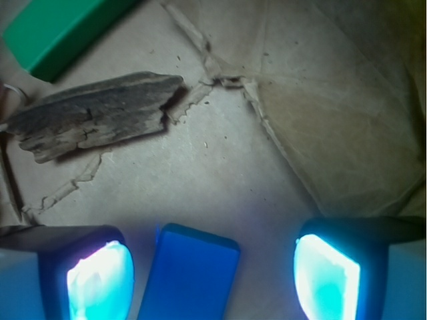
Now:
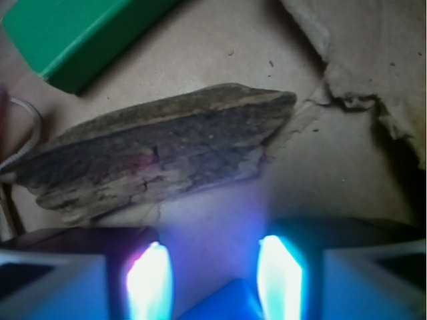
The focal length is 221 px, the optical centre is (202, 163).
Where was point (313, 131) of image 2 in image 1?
[205, 103]
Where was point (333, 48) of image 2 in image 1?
[211, 45]
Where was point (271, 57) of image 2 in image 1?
[179, 53]
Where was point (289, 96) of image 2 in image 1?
[175, 78]
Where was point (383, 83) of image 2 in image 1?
[255, 67]
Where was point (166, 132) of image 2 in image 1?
[94, 99]
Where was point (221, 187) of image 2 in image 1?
[141, 142]
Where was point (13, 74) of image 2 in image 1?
[10, 68]
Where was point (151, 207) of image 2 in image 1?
[95, 155]
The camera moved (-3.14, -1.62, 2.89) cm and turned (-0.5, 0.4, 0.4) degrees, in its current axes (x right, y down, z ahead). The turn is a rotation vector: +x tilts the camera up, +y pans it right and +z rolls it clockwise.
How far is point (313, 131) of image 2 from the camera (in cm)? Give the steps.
In image 1: (205, 103)
Lens distortion: small
Without the rotation = (205, 103) rotated by (0.5, -0.4, -0.4) degrees = (203, 101)
Parallax in x = 203 - 313 = -110 px
Pixels from centre = 203 - 202 = 1 px
Depth = (focal length * move right - pixels from centre * move ahead) / parallax = (221 * (-3.14) - 1 * 2.89) / (-110) = (-693.94 - 2.89) / (-110) = -696.83 / (-110) = 6.3 cm
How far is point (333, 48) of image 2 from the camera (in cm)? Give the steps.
In image 1: (211, 45)
Lens distortion: too large to triangulate
Depth by eye: about 5.4 cm
